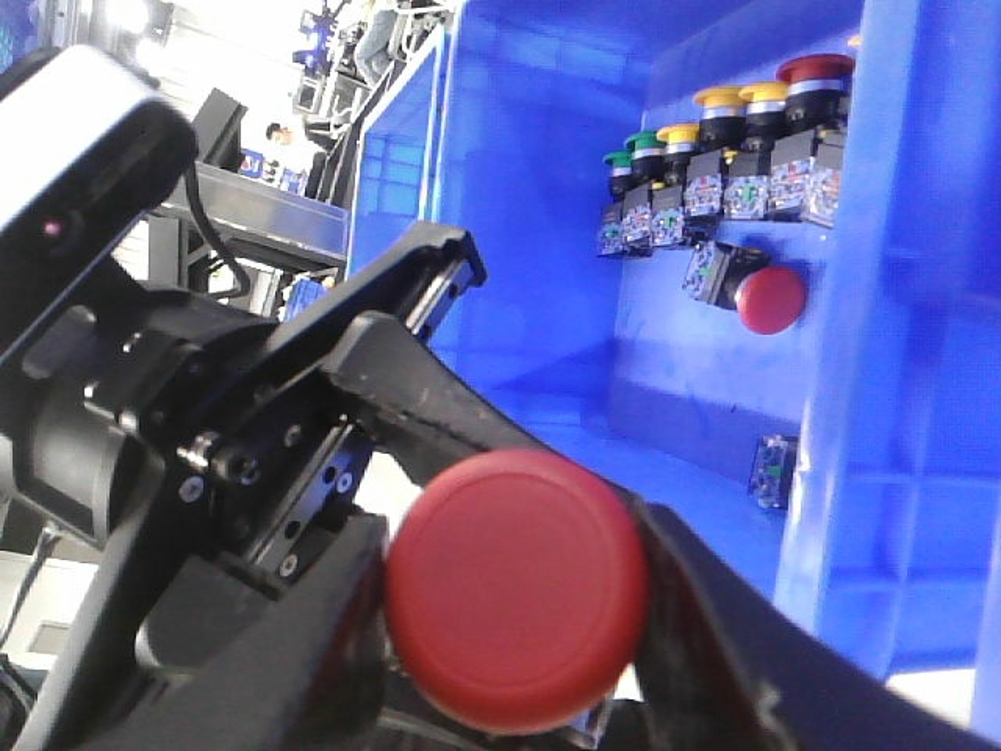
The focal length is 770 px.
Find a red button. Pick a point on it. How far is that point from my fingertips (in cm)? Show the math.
Where the fingertips would meet: at (515, 569), depth ≈ 11.7 cm
Red button: at (520, 578), depth ≈ 10.0 cm
Ahead = object depth - fingertip depth = 10.0 - 11.7 = -1.7 cm
Right of the fingertips ≈ 0.0 cm
Down from the fingertips ≈ -0.3 cm
Distance = √(ahead² + right² + down²) = √((-1.7)² + 0.0² + (-0.3)²) = 1.7 cm
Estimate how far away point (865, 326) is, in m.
0.17
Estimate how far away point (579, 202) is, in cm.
60.1
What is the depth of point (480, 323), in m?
0.58
